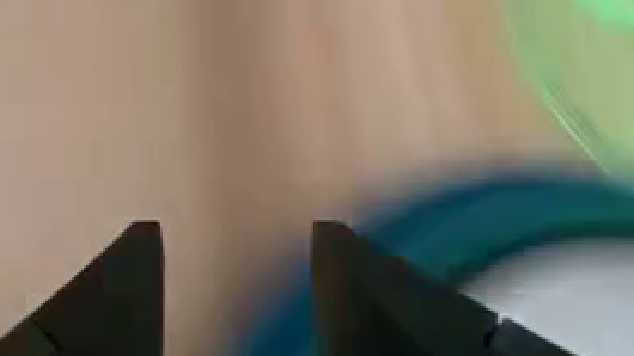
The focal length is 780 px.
From where the picture was taken, the surface at [565, 197] is about 26.7 cm away.
The image puts the surface at [558, 65] at a depth of 30.8 cm.
The surface at [123, 252] has a depth from the camera of 9.1 cm.
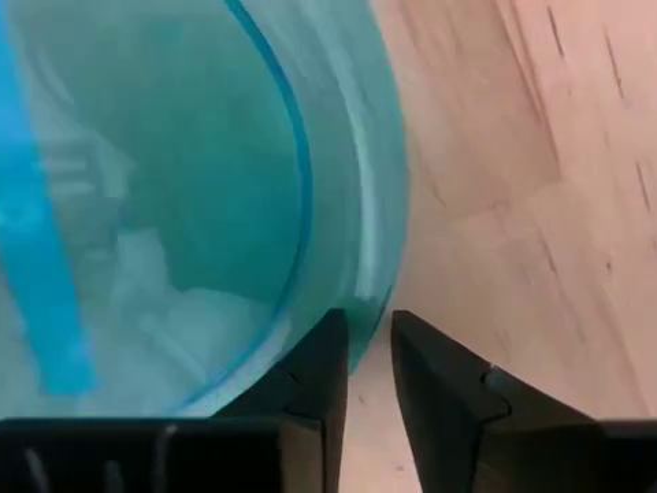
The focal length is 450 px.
From where the picture was taken, the surface at [327, 321] is about 9.6 cm away.
The image puts the surface at [267, 145] at a depth of 10.4 cm.
The surface at [351, 293] has a depth from the camera of 10.5 cm.
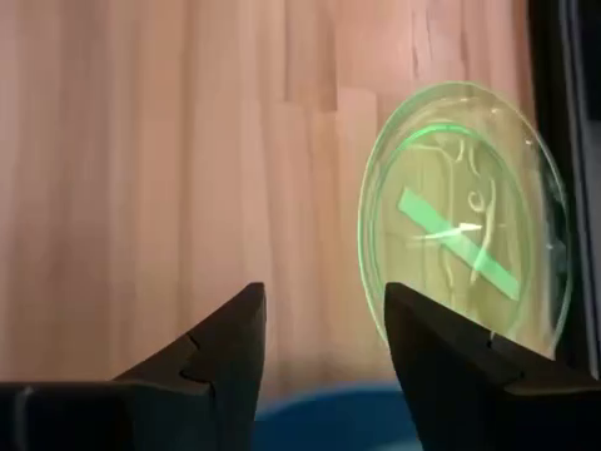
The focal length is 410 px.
From where the picture was taken, the surface at [145, 331] is about 13.2 cm away.
The image puts the surface at [431, 276] at a depth of 20.0 cm.
The surface at [187, 282] has a depth from the camera of 14.0 cm.
